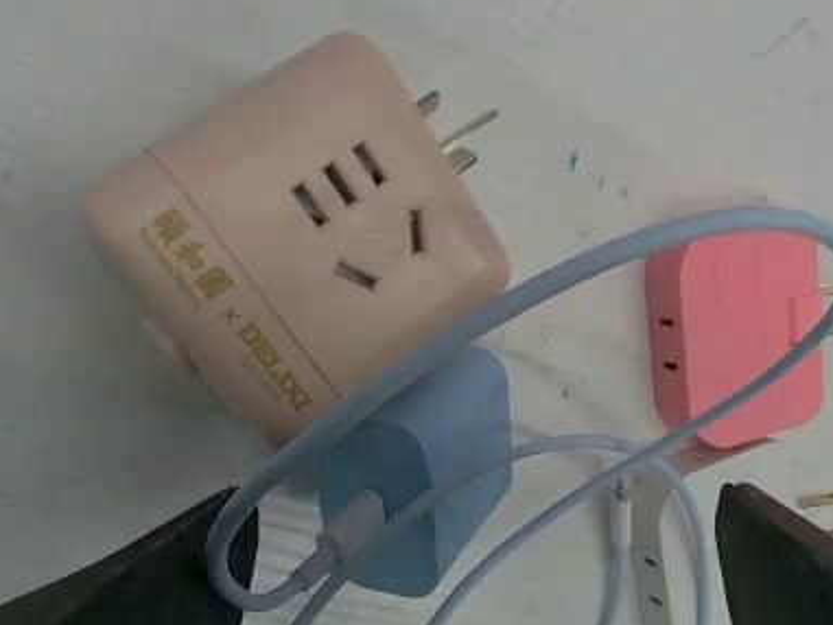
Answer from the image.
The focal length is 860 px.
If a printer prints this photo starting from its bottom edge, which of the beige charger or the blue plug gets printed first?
the blue plug
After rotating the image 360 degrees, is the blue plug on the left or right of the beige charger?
right
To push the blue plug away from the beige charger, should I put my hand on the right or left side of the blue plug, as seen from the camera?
left
